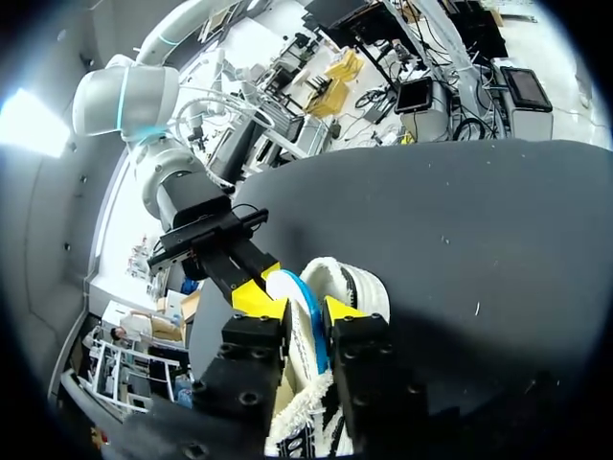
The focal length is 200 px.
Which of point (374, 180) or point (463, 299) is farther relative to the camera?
point (374, 180)

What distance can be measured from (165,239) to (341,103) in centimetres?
225.2

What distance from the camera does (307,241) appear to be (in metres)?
0.257

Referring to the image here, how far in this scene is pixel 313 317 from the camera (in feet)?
0.337

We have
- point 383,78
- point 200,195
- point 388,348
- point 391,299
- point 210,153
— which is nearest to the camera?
point 388,348

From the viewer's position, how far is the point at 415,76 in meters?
0.732

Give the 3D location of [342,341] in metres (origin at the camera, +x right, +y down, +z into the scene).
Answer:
(0.014, 0.047, 0.072)

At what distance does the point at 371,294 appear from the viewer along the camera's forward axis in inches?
4.92

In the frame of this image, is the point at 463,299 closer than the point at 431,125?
Yes

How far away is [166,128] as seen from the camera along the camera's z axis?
8.22 inches

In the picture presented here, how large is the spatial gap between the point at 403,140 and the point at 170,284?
493.4 cm

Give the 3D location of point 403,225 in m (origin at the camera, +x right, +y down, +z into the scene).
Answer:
(0.084, 0.000, 0.165)

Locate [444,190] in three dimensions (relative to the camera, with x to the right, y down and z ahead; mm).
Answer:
(117, -30, 143)

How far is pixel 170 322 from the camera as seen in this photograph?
2.711 metres

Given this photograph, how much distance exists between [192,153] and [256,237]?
203 mm

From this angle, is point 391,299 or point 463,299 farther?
point 391,299

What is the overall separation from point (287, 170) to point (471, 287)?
35.7 cm

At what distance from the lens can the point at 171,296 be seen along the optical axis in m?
2.926

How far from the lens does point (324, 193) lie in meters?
0.270

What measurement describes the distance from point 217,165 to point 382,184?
3.829 feet

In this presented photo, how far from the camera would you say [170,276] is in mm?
3712

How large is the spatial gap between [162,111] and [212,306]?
45.5 centimetres

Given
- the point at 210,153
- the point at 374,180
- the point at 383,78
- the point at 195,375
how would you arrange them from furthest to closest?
the point at 210,153
the point at 383,78
the point at 195,375
the point at 374,180
